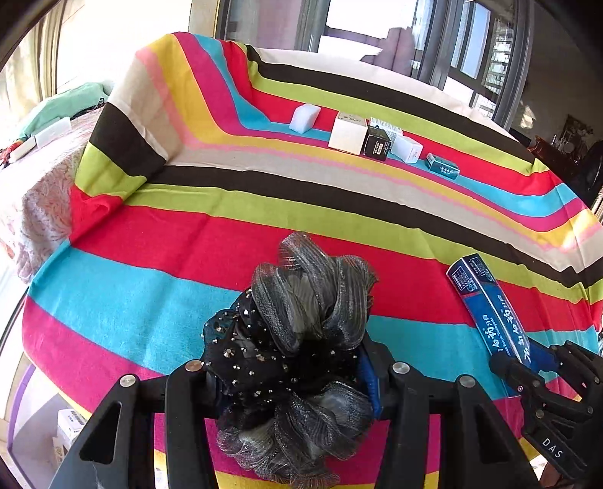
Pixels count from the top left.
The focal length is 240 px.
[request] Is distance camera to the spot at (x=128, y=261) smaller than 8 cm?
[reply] No.
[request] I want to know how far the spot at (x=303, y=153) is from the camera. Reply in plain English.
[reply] 30.8 cm from the camera.
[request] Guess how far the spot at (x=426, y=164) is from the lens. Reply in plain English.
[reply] 40.0 cm from the camera.
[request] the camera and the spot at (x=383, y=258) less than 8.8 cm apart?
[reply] No.
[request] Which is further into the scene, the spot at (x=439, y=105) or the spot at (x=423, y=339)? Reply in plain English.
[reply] My answer is the spot at (x=439, y=105).
